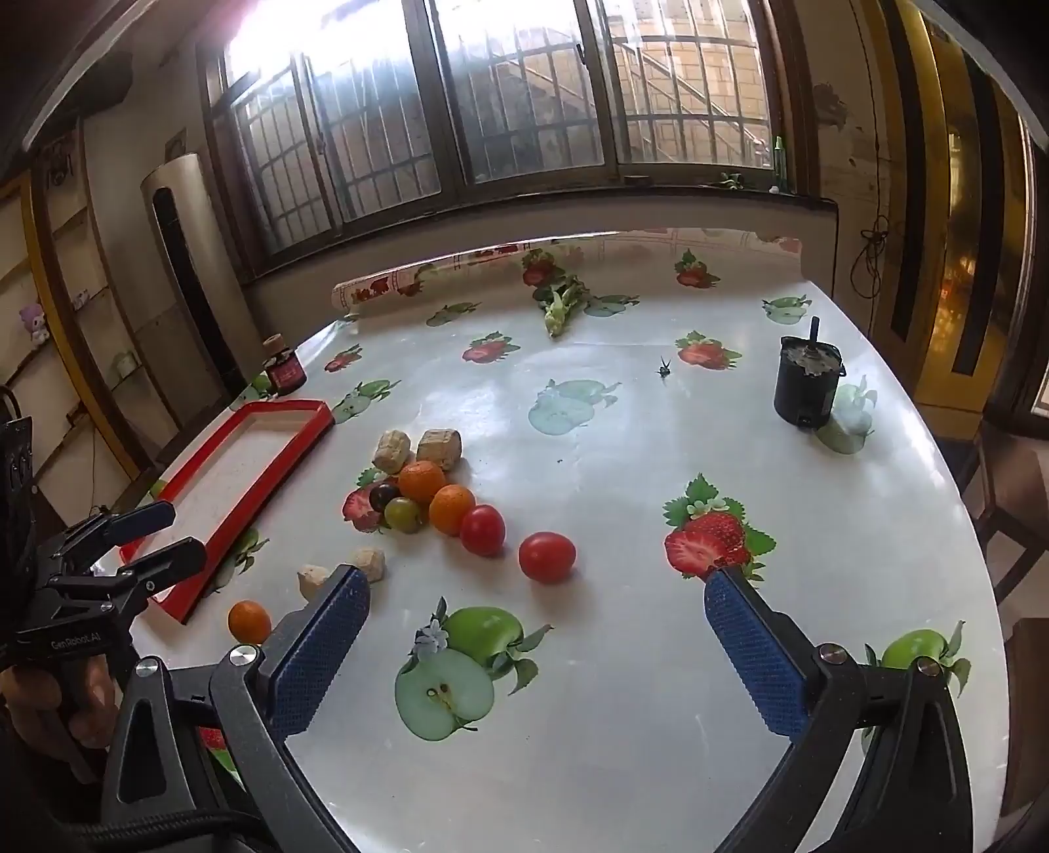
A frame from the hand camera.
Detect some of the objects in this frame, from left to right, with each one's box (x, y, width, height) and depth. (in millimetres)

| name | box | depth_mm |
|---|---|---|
| red rectangular tray | [120, 399, 214, 224] | 326 |
| small orange fruit | [228, 600, 44, 45] | 217 |
| dark glass jar | [264, 334, 43, 62] | 541 |
| beige food chunk | [297, 565, 34, 37] | 228 |
| beige food chunk | [351, 547, 35, 36] | 238 |
| dark purple grape | [369, 482, 32, 31] | 269 |
| beige food chunk | [372, 430, 38, 44] | 307 |
| green grape | [384, 497, 38, 36] | 253 |
| small orange fruit | [397, 461, 49, 46] | 249 |
| beige food chunk | [416, 429, 46, 43] | 294 |
| small orange fruit | [429, 484, 47, 53] | 228 |
| red tomato | [459, 505, 46, 51] | 215 |
| red tomato | [519, 531, 57, 52] | 190 |
| green vegetable | [540, 275, 49, 63] | 466 |
| green bottle | [772, 136, 17, 56] | 847 |

